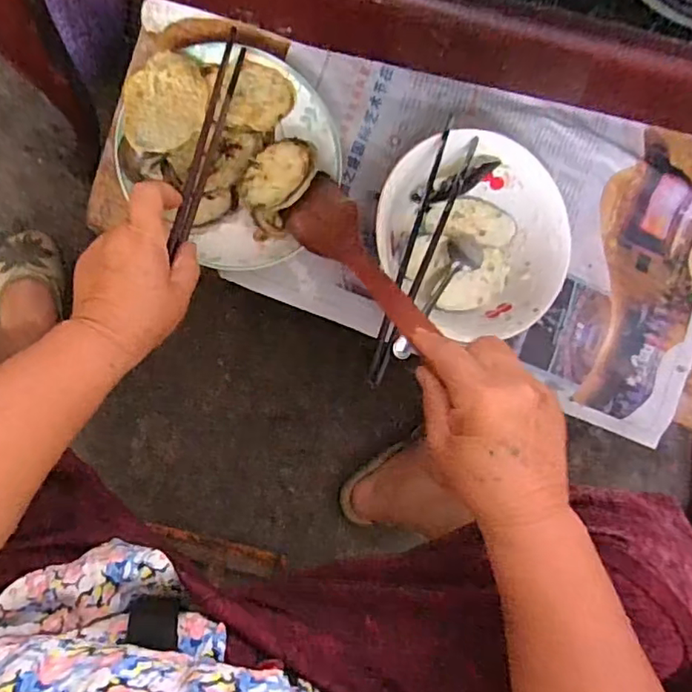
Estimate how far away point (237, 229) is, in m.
0.48
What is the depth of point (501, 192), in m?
0.51
